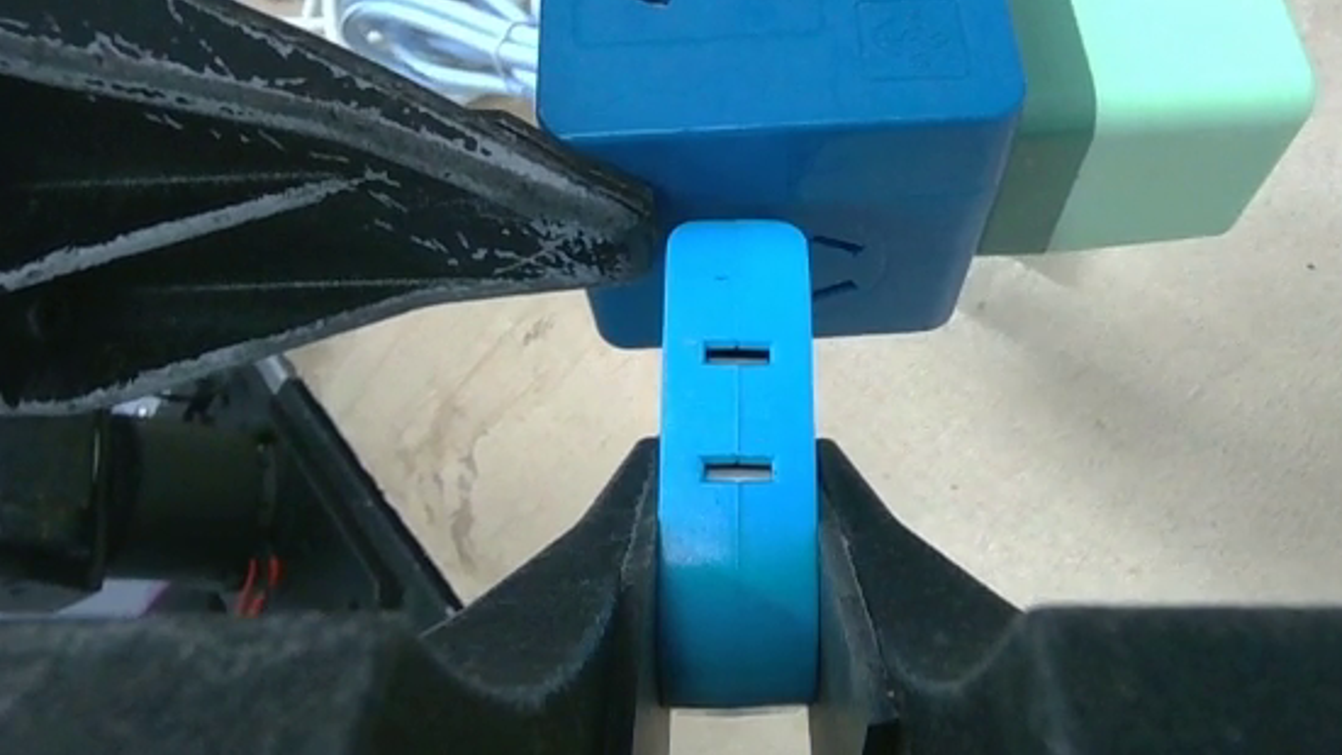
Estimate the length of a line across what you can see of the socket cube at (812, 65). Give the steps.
Actual span ~ 5.7 cm
Edge pixels: (541, 65), (1019, 65)
Span in the image = 1019 - 541 = 478 px
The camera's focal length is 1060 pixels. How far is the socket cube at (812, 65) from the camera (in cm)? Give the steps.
Depth = focal length * actual span / span in the image = 1060 * 5.7 / 478 = 12.6 cm
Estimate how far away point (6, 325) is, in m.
0.122
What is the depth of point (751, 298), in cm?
11.7
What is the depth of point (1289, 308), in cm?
23.6
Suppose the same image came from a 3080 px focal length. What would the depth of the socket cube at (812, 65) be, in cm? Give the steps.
Depth = focal length * actual span / span in the image = 3080 * 5.7 / 478 = 36.7 cm
